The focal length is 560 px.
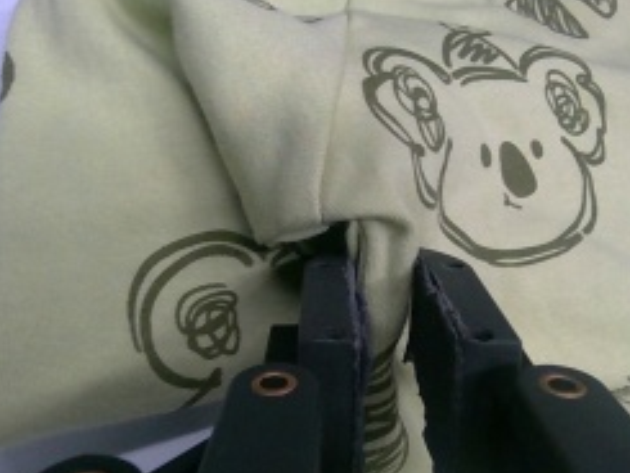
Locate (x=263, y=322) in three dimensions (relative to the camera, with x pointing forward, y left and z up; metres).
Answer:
(0.098, 0.009, -0.015)

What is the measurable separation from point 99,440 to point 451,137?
107mm

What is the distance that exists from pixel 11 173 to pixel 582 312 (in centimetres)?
12.7

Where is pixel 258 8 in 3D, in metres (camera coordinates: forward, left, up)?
(0.128, 0.013, 0.051)

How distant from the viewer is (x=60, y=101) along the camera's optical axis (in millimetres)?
108

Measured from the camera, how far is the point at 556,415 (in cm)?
6.3

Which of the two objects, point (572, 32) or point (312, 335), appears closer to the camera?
point (312, 335)

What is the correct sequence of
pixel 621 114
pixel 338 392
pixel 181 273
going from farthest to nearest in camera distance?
pixel 621 114
pixel 181 273
pixel 338 392

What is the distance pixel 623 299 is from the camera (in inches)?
5.62

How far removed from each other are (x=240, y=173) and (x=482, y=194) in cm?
6.8

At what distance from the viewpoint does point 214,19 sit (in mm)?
113

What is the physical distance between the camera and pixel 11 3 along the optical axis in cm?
15.1

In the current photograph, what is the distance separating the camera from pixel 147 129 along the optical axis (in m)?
0.110

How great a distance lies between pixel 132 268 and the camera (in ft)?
0.312

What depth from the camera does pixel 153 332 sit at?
0.302 ft

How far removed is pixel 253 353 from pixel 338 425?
2.6cm

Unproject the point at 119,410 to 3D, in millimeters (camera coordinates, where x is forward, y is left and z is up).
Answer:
(86, 30, -27)

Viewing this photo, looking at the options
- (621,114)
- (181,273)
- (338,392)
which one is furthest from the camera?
(621,114)

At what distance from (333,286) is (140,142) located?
0.157 ft

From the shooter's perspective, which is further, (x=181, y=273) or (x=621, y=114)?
(x=621, y=114)

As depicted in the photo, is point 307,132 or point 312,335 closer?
point 312,335

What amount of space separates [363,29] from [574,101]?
2.88 inches

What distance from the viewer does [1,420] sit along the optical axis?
0.263ft
